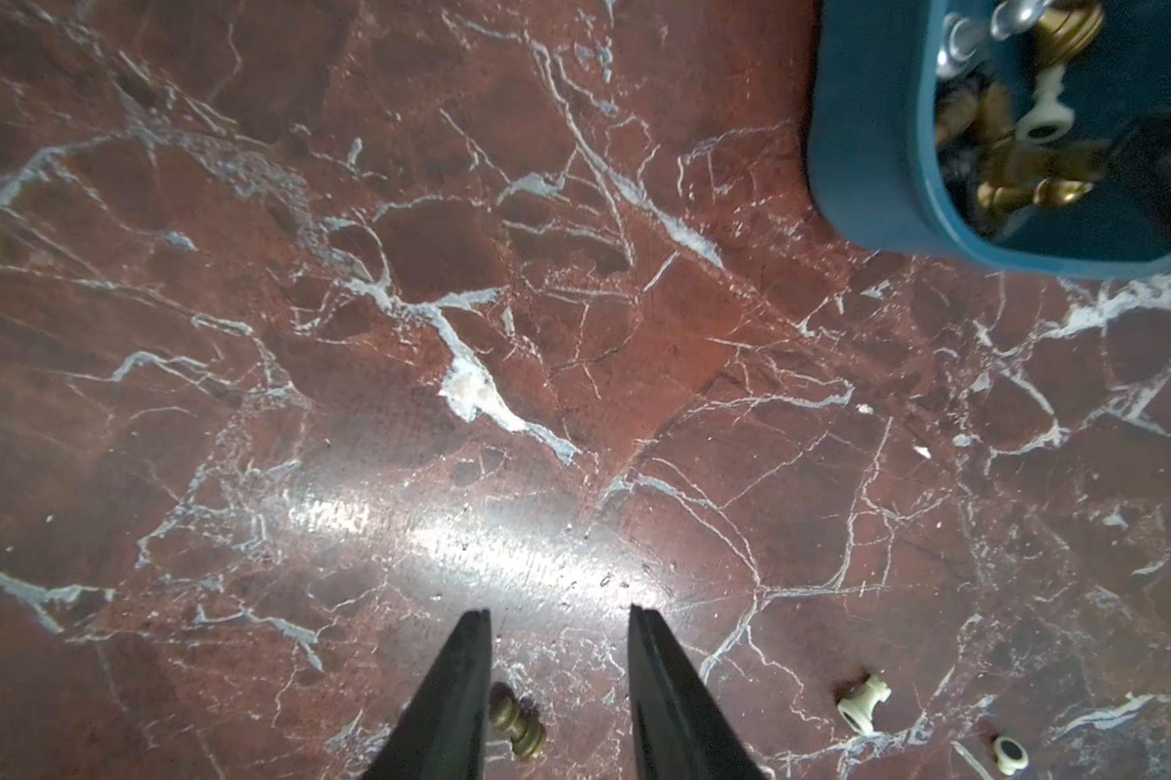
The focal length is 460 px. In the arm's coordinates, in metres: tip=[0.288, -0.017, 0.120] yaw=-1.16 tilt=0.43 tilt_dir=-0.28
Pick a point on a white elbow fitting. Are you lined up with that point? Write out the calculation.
White elbow fitting: at (870, 693)
Where the gripper would land: (490, 461)
Gap right in the image: about 0.212 m
Gap up in the image: about -0.146 m
Image right, in the arm's axes = (cos(yaw), sin(yaw)) = (cos(-1.16), sin(-1.16)) = (0.399, -0.917)
Image up, in the arm's axes = (-sin(yaw), cos(yaw)) = (0.917, 0.399)
Move = gap right * image right + gap up * image up = 0.212 * (0.399, -0.917) + (-0.146) * (0.917, 0.399) = (-0.049, -0.253) m
New position = tip + move = (0.288, -0.017) + (-0.049, -0.253) = (0.239, -0.270) m
Distance to move = sqrt((-0.049)^2 + (-0.253)^2) = 0.258 m
Lined up (within 0.02 m)? 0.258 >= 0.02, so no
